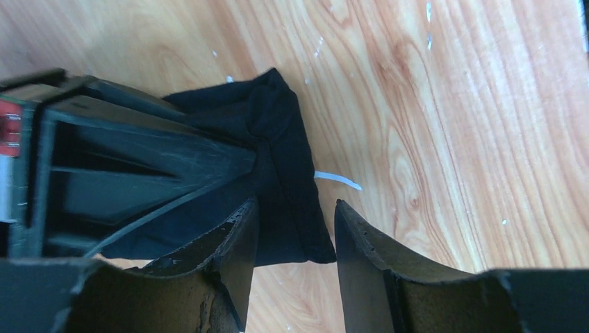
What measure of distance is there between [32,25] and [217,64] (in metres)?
0.12

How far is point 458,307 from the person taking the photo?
1.64 inches

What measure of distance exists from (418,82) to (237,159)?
0.09 metres

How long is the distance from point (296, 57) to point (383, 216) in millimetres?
93

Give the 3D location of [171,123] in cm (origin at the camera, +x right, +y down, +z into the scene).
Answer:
(-5.6, -2.0, 13.1)

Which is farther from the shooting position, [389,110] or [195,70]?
[195,70]

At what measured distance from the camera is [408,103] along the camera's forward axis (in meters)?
0.13

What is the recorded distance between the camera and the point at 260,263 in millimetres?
181

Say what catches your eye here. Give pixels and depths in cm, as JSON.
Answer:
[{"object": "underwear", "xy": [278, 132], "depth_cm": 14.5}]

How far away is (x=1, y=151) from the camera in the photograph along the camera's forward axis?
0.10m

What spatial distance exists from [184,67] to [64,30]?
7.8 cm

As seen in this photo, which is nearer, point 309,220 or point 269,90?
point 269,90

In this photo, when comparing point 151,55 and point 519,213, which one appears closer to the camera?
point 519,213

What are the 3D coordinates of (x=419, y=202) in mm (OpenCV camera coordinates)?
(60, 17, 152)

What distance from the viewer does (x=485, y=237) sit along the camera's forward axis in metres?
0.15

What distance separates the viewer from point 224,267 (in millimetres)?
75

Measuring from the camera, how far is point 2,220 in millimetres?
113

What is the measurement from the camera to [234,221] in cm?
10.9
